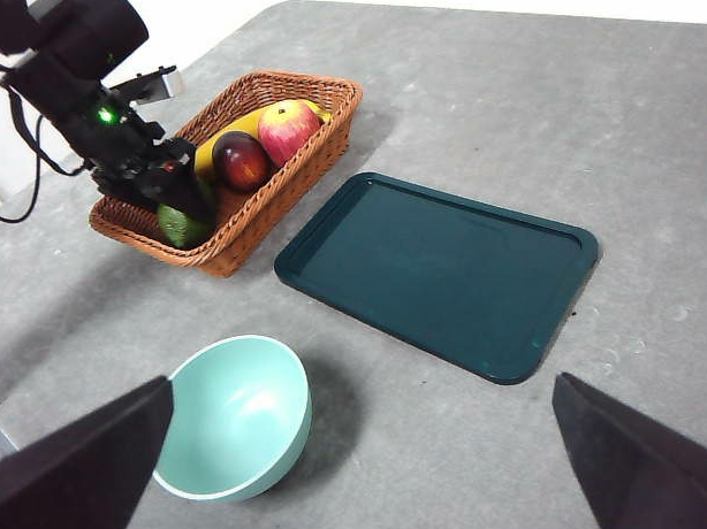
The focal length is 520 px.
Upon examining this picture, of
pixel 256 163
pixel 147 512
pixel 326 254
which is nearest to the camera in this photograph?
pixel 147 512

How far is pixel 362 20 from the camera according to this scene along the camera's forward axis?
840 millimetres

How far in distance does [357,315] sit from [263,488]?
16.0 centimetres

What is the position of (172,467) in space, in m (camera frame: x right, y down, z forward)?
(-0.125, 0.140, 0.361)

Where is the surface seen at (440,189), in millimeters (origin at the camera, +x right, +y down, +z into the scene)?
(90, -78, 534)

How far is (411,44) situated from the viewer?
0.749m

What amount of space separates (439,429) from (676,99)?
427 mm

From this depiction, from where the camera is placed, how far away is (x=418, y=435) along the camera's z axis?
37.2 cm

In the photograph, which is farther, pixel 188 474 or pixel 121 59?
pixel 121 59

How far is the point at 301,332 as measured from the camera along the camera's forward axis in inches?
18.10

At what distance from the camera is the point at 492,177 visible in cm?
52.6

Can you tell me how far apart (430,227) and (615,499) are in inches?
16.19

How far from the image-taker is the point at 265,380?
41.2cm

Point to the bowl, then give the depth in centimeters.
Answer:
[233, 418], 41.1 centimeters

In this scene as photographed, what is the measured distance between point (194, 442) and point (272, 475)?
8.4cm

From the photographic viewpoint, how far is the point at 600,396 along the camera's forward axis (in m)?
0.106

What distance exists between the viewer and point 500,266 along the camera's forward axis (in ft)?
1.463

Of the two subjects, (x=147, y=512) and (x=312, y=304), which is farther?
(x=312, y=304)
